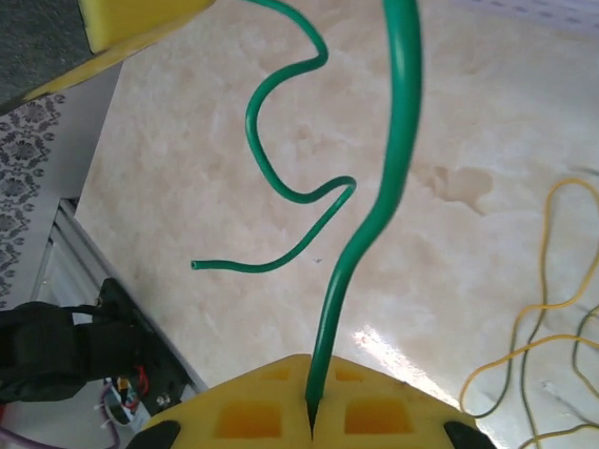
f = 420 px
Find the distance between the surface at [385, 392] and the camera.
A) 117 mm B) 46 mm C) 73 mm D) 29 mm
C

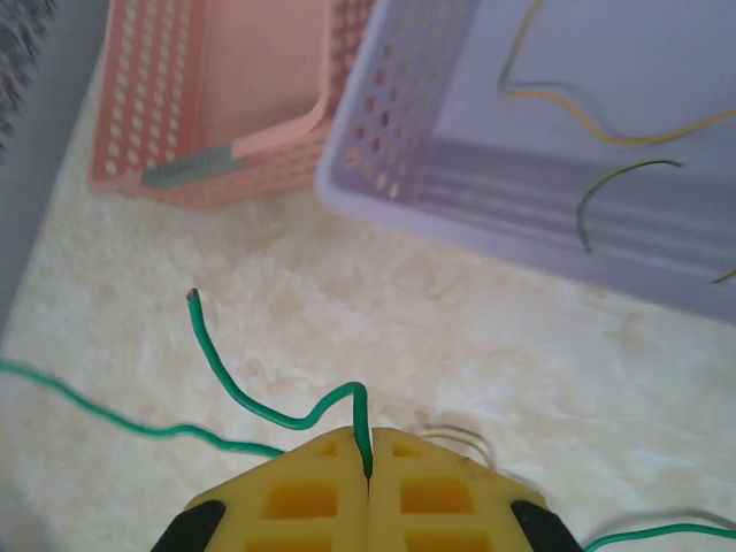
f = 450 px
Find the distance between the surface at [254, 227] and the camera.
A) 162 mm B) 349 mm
B

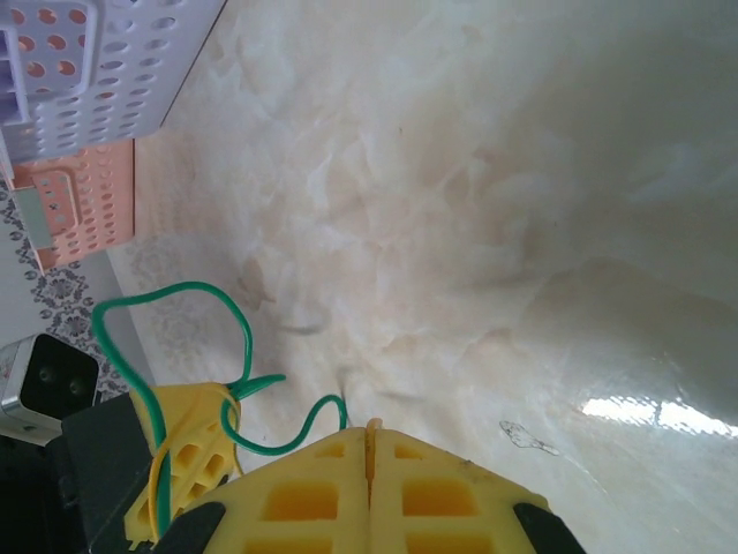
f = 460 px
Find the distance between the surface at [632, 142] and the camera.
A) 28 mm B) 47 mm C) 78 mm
C

